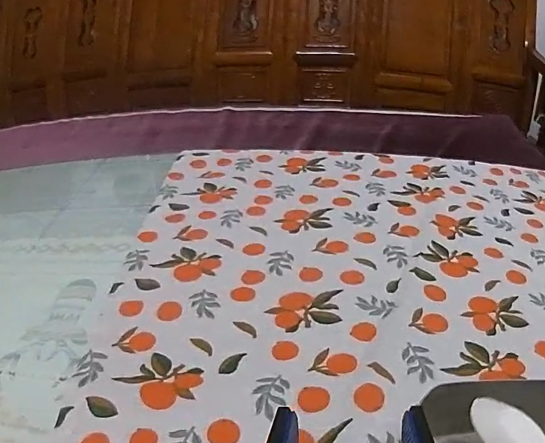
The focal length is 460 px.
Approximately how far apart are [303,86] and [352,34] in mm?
201

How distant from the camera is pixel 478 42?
1129 millimetres

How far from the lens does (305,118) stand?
110.9 centimetres

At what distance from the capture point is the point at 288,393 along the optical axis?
0.290m

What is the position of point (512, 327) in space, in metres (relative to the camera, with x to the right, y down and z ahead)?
(0.200, 0.084, 0.333)

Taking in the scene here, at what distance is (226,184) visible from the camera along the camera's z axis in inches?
22.03

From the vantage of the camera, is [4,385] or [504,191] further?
[504,191]

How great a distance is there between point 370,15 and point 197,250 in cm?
98.7

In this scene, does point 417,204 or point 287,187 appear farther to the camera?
point 287,187

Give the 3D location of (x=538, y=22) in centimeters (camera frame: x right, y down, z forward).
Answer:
(76.1, -65.3, 112.3)

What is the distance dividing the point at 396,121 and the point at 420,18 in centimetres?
33.8

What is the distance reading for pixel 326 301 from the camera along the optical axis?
37.1 centimetres

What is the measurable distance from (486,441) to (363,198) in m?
0.374

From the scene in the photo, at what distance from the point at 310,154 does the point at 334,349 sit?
36.2 cm

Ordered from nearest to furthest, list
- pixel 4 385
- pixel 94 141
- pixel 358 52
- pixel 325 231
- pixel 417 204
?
1. pixel 4 385
2. pixel 325 231
3. pixel 417 204
4. pixel 94 141
5. pixel 358 52

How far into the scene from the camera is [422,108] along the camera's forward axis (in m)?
1.197

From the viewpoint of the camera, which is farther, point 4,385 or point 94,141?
point 94,141

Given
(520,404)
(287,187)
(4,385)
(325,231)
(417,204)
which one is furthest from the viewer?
(287,187)

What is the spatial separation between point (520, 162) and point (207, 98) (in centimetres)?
84.1

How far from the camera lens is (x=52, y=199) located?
0.569 meters

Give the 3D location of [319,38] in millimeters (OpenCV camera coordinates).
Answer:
(110, -510, 1185)

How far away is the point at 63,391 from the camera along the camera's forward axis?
299 millimetres

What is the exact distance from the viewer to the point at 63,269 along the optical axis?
17.12 inches
